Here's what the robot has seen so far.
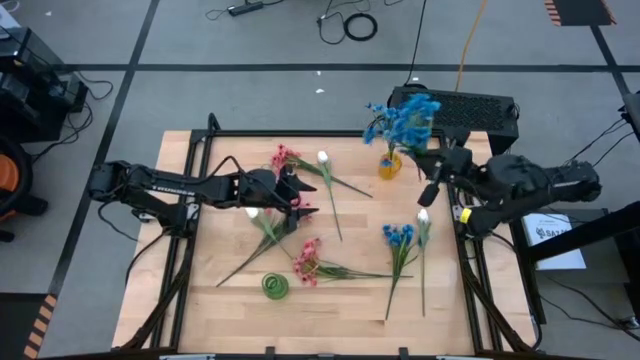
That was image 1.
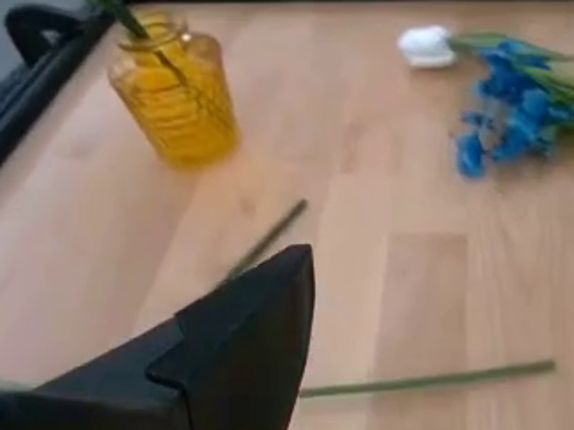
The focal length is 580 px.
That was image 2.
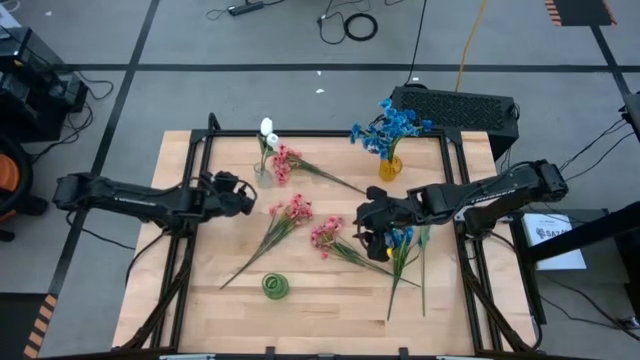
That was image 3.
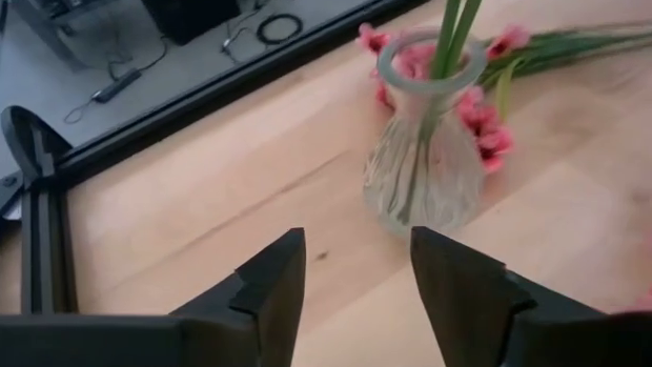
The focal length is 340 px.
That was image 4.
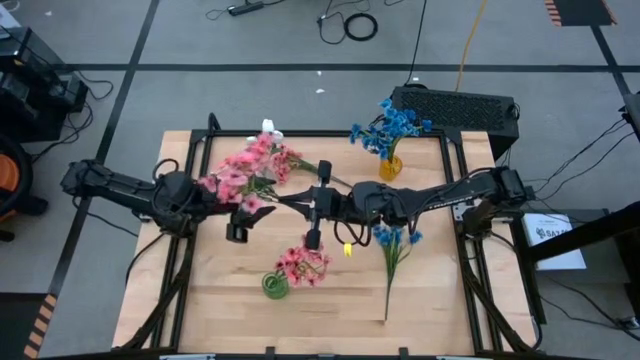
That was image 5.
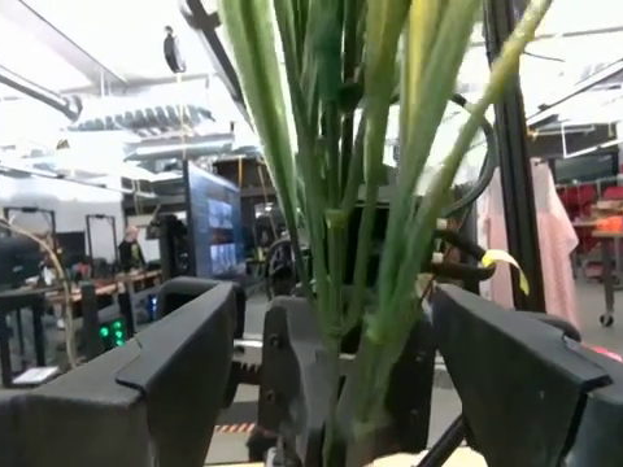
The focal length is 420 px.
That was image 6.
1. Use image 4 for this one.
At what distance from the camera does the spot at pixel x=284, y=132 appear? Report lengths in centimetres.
The spot at pixel x=284, y=132 is at a depth of 27.0 cm.
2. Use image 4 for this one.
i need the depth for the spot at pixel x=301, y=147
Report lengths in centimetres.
The spot at pixel x=301, y=147 appears at a camera distance of 25.8 cm.
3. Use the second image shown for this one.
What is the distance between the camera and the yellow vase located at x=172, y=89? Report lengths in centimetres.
The estimated depth of the yellow vase located at x=172, y=89 from the camera is 38.3 cm.
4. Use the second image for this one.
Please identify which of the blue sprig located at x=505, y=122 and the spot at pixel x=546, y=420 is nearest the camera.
Checking the blue sprig located at x=505, y=122 against the spot at pixel x=546, y=420, the one with less depth is the spot at pixel x=546, y=420.
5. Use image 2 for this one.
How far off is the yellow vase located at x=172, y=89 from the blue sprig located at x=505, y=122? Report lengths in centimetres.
The vector from the blue sprig located at x=505, y=122 to the yellow vase located at x=172, y=89 has a length of 22.0 cm.
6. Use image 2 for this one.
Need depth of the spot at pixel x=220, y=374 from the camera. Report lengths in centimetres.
The camera is separated from the spot at pixel x=220, y=374 by 6.9 cm.
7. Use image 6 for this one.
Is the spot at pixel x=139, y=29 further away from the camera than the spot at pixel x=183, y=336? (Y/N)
Y
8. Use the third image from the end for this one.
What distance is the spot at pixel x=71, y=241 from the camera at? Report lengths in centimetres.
The z-distance from the camera to the spot at pixel x=71, y=241 is 24.3 cm.
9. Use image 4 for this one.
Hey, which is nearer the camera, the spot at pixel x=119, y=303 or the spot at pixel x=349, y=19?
Of the spot at pixel x=349, y=19 and the spot at pixel x=119, y=303, the one nearer the lens is the spot at pixel x=119, y=303.
